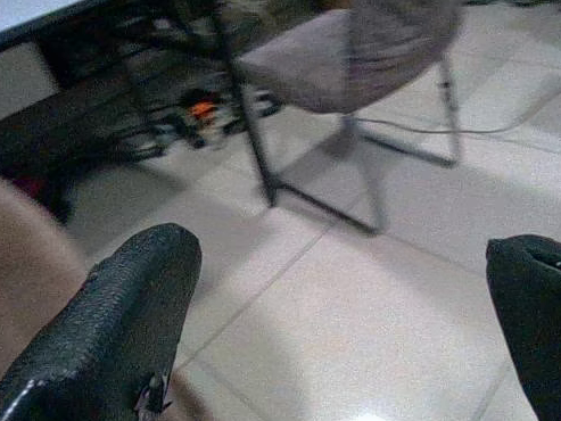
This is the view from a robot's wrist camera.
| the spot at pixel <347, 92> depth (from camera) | 37.0 inches |
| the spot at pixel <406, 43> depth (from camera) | 35.6 inches |
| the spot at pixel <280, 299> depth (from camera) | 43.2 inches |
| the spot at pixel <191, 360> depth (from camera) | 40.6 inches |
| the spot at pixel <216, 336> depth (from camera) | 41.8 inches |
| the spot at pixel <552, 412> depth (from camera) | 3.1 inches |
